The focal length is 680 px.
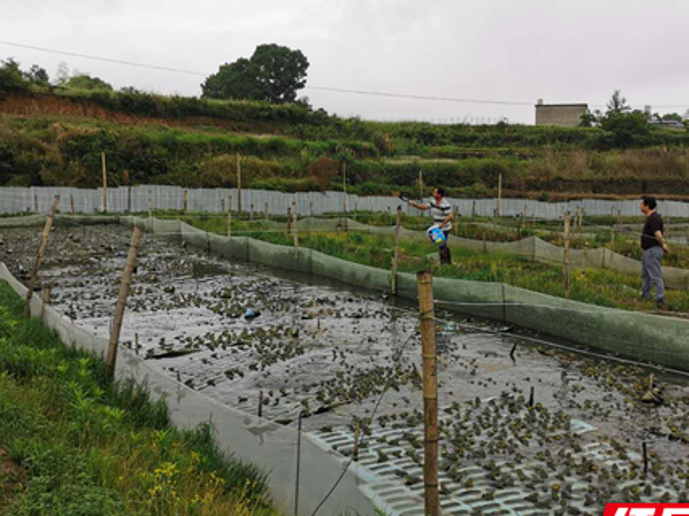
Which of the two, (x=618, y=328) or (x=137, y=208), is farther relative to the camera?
(x=137, y=208)

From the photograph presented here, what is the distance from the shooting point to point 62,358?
8203 millimetres

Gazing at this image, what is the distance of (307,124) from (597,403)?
2106 inches

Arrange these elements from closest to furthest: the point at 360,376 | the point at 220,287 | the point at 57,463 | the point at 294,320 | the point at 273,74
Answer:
the point at 57,463
the point at 360,376
the point at 294,320
the point at 220,287
the point at 273,74

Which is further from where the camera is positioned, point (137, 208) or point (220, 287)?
point (137, 208)

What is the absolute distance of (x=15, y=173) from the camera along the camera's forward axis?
3743 centimetres

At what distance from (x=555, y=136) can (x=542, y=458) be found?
5658 cm

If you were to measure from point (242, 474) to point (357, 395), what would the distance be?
323 centimetres

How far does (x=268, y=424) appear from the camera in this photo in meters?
5.64

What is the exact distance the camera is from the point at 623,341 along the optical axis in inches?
400

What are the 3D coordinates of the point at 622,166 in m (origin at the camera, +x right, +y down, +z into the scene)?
(19.31, -6.34, 47.01)

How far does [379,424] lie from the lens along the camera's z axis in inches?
298

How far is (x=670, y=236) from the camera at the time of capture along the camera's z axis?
27313 mm

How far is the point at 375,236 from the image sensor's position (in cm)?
2281

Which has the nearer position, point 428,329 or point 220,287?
point 428,329

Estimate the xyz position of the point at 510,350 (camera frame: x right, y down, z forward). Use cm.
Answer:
(266, 148, 1081)

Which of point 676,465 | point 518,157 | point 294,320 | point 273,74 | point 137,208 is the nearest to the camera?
point 676,465

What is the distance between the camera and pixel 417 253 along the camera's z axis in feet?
58.9

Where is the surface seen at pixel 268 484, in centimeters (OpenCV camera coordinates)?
(-60, 179, 538)

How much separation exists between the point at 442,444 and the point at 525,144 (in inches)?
2164

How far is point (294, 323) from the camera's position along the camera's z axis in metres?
12.5

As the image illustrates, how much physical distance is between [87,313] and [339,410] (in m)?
6.98

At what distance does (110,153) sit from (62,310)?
1149 inches
